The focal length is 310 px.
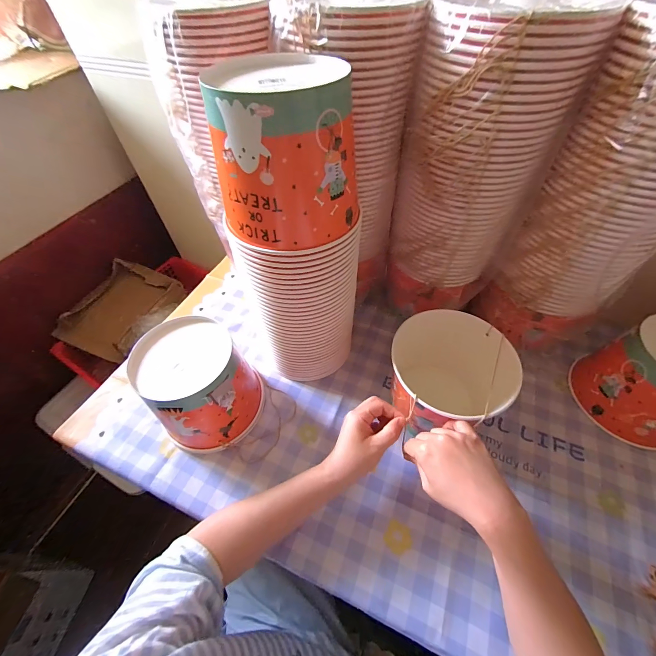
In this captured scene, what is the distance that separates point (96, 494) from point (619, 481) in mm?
1395

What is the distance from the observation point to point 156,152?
915 mm

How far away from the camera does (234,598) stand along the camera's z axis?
46.6cm

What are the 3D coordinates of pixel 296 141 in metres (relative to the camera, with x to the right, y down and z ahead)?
(-0.025, -0.152, 0.251)

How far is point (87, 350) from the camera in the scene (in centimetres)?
90.5

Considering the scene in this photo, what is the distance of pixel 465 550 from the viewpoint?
38.5 centimetres

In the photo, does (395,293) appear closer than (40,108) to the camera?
Yes

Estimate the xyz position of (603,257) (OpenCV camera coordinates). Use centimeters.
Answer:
(31.5, -8.1, 35.2)

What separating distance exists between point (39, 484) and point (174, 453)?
0.872 m

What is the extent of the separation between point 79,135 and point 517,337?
4.083ft

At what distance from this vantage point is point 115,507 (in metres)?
1.054

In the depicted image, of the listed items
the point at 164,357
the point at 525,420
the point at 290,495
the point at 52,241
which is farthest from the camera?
the point at 52,241

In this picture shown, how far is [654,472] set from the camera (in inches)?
17.52

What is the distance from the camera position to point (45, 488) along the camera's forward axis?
957 mm

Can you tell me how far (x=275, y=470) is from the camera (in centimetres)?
44.4

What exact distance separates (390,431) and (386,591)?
0.191m

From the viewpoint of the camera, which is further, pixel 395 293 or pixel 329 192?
pixel 395 293

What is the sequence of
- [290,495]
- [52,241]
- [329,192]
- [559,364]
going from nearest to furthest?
[329,192]
[290,495]
[559,364]
[52,241]

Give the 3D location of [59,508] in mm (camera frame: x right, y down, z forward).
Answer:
(-859, 579, 984)

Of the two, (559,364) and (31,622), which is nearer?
(559,364)

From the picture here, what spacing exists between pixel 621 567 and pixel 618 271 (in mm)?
361

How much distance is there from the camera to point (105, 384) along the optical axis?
1.727ft

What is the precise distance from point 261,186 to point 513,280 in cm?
37.5
